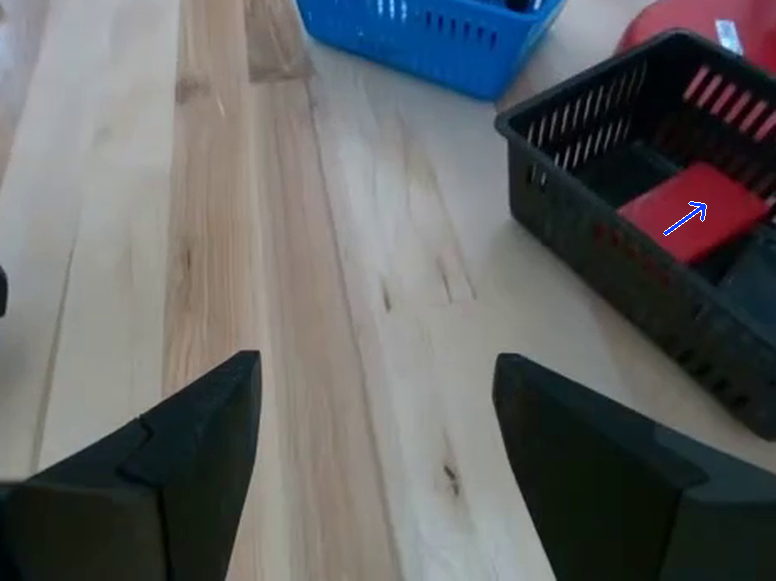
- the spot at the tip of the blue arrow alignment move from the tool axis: 14.8 cm right, 0.6 cm up
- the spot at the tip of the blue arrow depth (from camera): 22.8 cm
